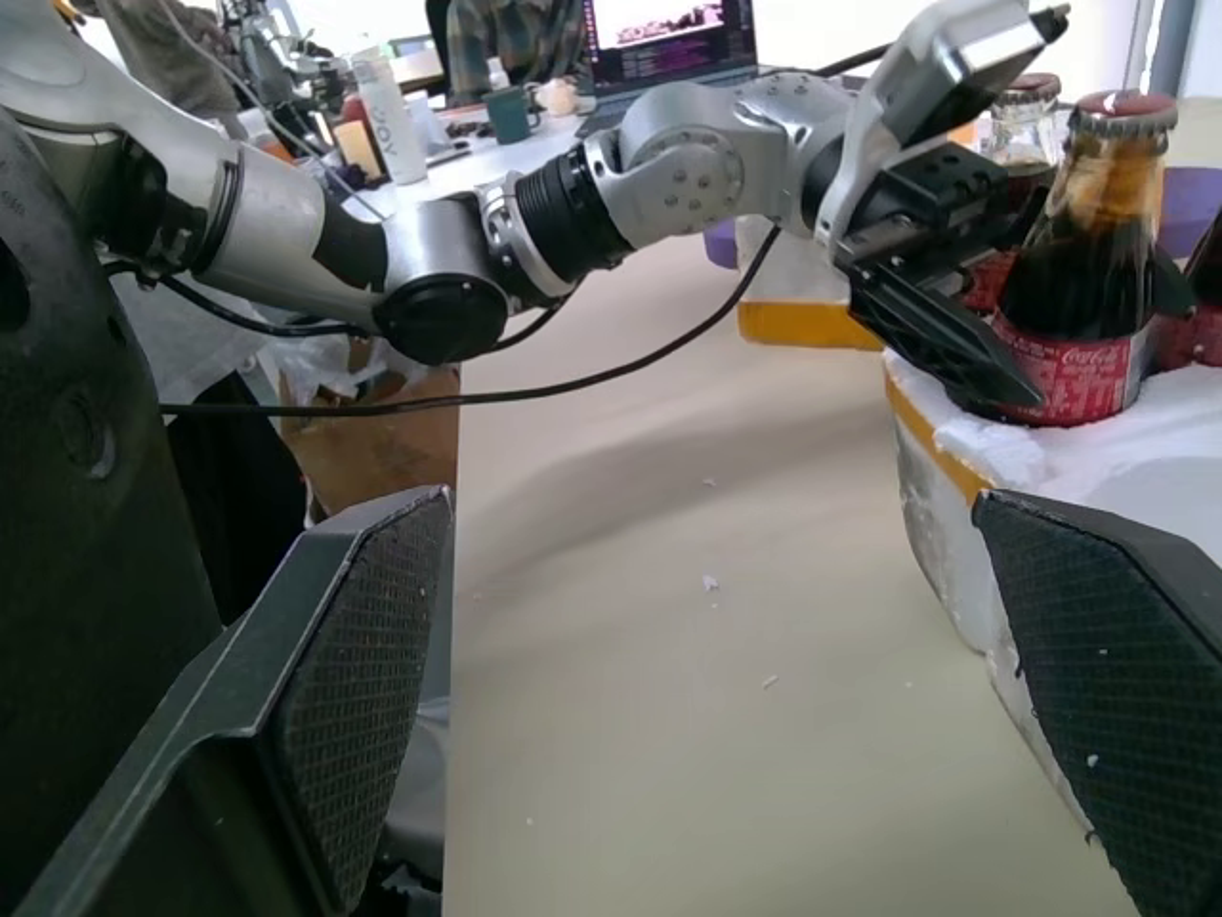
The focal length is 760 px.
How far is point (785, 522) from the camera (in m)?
0.41
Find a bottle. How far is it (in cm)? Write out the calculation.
Location: (1075, 306)
Opposite edges: (1065, 424), (1098, 95)
Size in the image = √((1098 - 1065)² + (424 - 95)²) = 331 px
Physical size ≈ 10.4 cm
Depth = focal length × physical size / size in the image = 760 × 10.4 / 331 = 23.9 cm
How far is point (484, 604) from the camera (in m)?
0.41
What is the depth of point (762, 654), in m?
0.34
